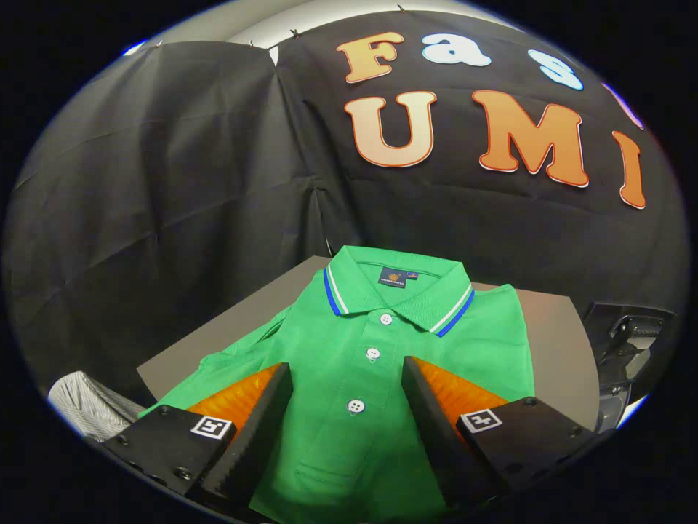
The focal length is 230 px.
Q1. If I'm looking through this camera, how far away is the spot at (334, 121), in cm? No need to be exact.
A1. 73 centimeters

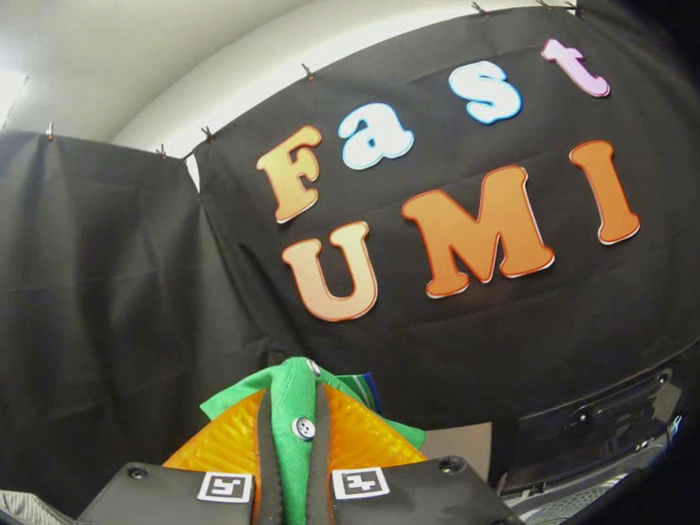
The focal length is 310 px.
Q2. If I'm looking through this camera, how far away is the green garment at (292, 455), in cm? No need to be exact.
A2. 9 centimeters

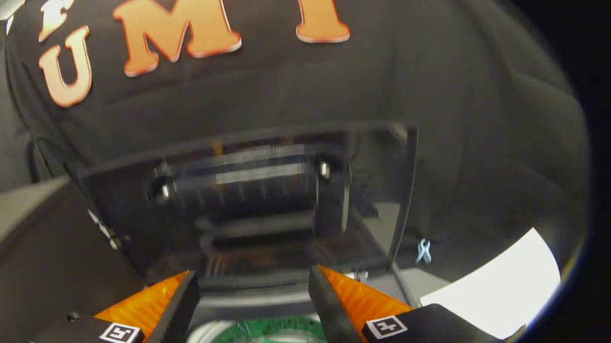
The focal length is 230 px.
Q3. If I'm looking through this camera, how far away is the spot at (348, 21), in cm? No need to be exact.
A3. 54 centimeters

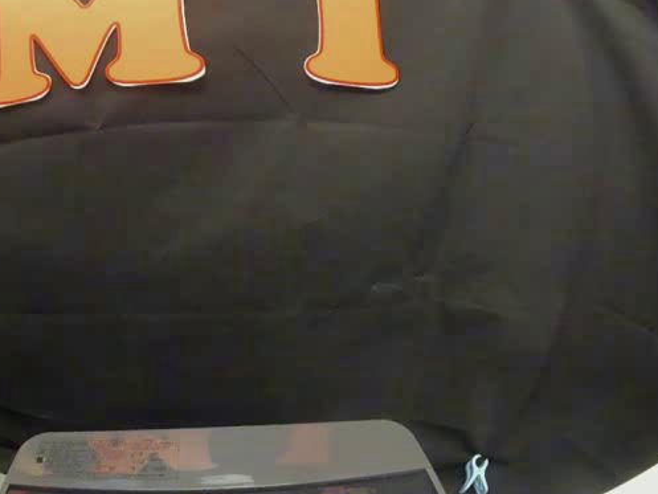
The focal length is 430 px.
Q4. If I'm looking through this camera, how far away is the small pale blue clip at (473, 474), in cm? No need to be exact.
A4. 110 centimeters

